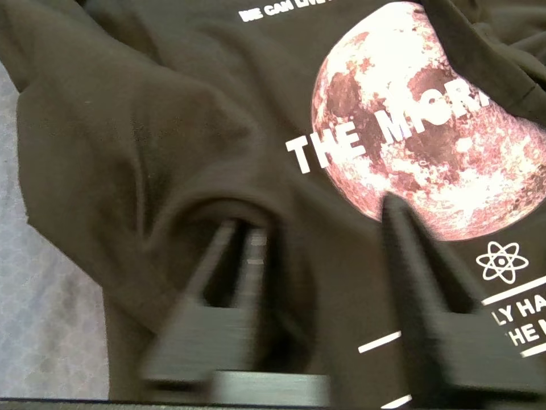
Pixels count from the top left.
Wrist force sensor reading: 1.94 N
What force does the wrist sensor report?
1.94 N
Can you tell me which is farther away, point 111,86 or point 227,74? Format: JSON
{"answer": "point 227,74"}
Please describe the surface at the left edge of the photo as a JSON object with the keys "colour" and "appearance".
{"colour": "light blue-grey", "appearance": "faintly patterned"}
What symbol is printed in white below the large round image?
An atom symbol
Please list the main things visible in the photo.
Dark printed garment, light-coloured surface, gripper fingers
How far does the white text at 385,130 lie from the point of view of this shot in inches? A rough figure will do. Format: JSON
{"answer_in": 8}
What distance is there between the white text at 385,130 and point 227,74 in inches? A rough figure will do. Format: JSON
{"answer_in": 4}
